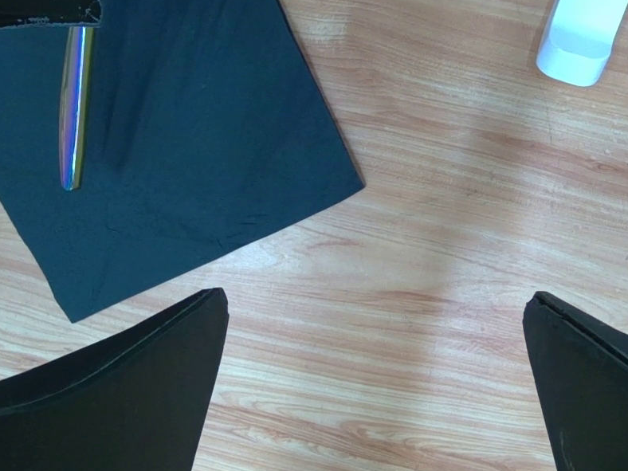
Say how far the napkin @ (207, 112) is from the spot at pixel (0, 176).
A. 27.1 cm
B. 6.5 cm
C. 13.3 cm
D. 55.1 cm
C. 13.3 cm
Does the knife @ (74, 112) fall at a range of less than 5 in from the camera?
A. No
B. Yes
A. No
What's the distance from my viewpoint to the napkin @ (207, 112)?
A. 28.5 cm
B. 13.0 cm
A. 28.5 cm
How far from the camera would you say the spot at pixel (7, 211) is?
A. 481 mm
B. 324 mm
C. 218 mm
B. 324 mm
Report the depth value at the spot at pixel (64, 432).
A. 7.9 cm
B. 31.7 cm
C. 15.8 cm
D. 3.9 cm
A. 7.9 cm
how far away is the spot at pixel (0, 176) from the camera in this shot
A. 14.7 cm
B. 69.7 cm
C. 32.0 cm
C. 32.0 cm
